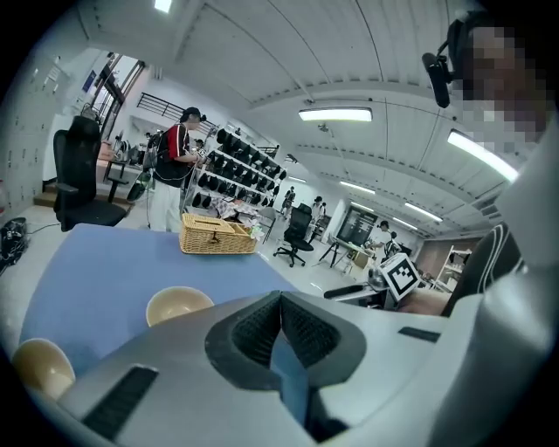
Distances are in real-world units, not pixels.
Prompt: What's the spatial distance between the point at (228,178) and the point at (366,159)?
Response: roughly 3.19 m

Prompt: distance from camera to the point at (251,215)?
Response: Looks like 2.28 m.

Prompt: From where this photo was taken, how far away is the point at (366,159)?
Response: Estimated at 2.62 m.

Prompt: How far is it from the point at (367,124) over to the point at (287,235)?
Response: Just about 2.61 m.

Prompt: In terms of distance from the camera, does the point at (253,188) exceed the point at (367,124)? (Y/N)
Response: Y

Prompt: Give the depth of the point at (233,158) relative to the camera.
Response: Roughly 2.32 m from the viewpoint.

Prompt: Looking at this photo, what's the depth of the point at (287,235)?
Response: Roughly 2.69 m.

